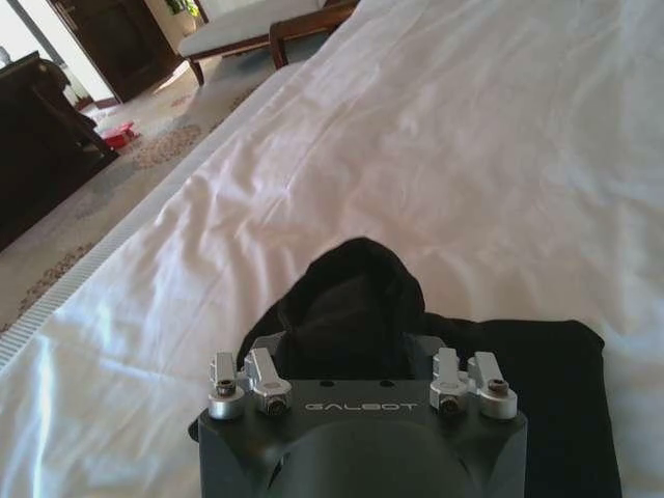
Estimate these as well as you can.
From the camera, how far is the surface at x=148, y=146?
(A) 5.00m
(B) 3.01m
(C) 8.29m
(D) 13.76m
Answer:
B
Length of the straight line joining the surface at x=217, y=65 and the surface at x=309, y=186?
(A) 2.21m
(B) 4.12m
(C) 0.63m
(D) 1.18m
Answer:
B
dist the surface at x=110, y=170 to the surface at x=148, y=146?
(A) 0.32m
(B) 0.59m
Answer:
A
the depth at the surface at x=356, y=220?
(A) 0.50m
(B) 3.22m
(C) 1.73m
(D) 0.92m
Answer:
A
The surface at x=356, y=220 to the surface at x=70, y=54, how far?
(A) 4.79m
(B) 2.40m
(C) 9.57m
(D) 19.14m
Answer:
A
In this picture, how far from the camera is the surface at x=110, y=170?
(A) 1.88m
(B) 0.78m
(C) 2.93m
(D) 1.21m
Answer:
C
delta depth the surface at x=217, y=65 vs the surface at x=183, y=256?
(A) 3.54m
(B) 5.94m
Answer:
A
